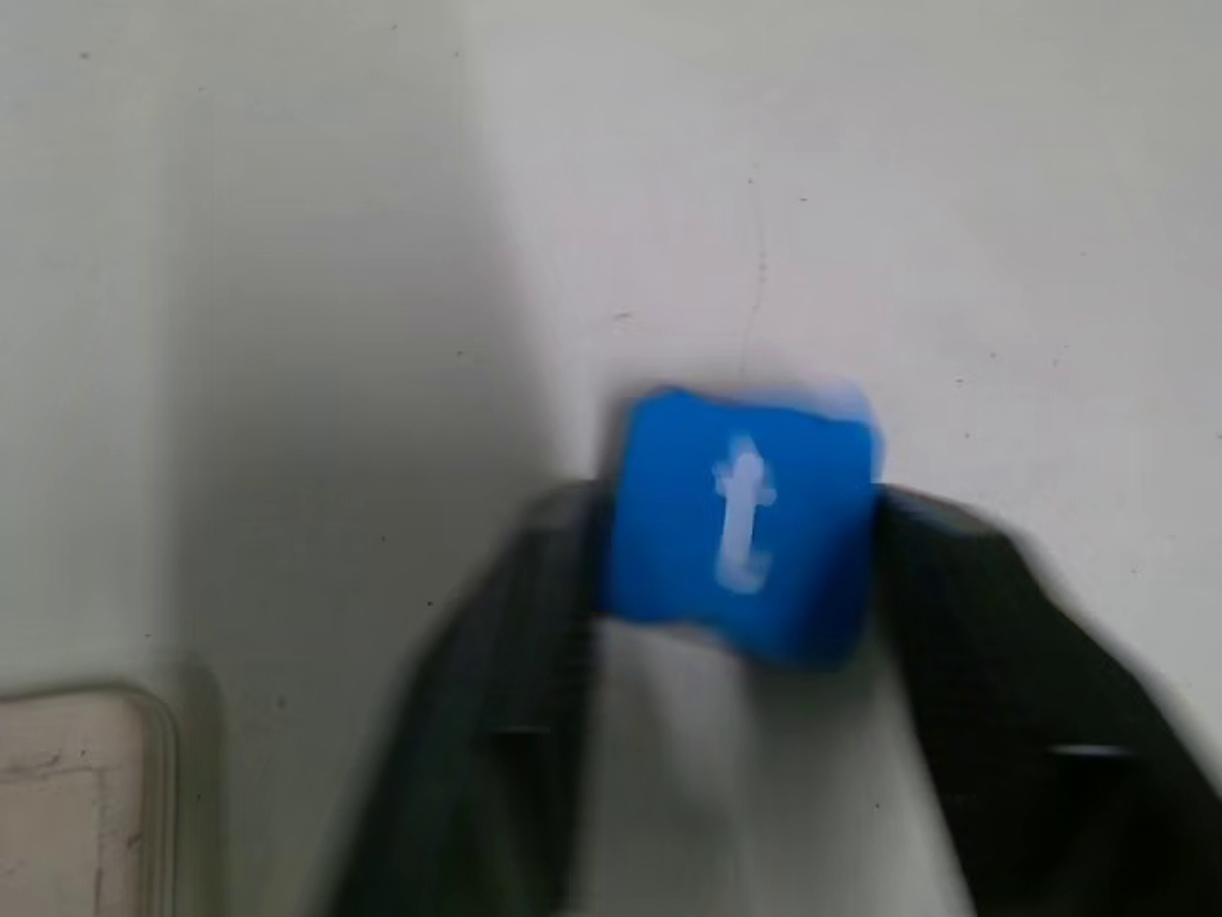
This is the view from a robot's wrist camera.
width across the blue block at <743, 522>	3cm
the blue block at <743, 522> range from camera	9cm
